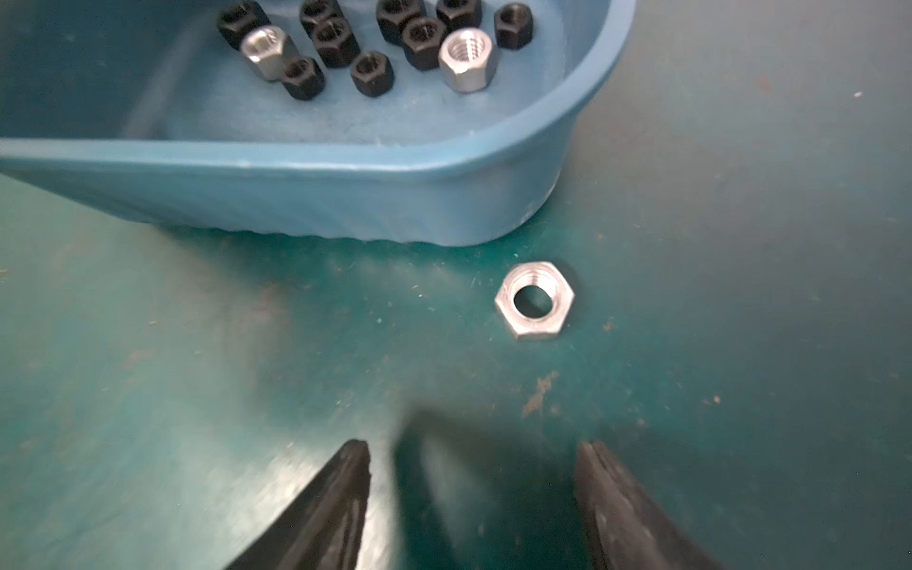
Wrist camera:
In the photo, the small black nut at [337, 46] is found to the left of the gripper.
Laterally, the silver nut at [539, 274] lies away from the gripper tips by 0.03 m to the right.
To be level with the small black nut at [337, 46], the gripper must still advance 0.14 m.
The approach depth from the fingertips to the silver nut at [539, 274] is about 0.04 m.
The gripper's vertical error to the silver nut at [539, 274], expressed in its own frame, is 0.04 m up.
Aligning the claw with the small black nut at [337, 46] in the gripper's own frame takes 0.07 m to the left and 0.12 m up.
